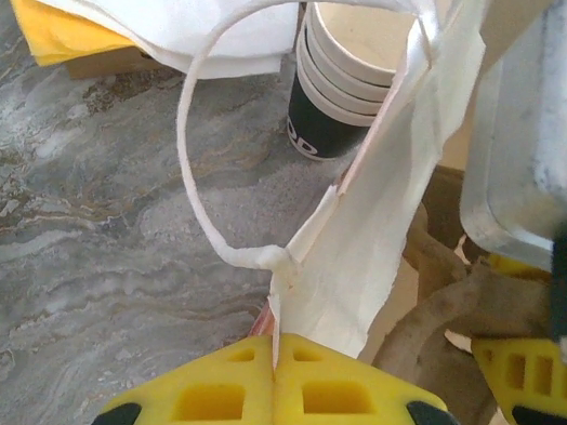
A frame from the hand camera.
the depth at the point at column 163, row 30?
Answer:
about 31.6 cm
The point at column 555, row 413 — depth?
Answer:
about 11.4 cm
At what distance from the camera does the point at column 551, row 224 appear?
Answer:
about 5.9 cm
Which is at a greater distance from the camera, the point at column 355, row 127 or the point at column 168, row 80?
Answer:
the point at column 168, row 80
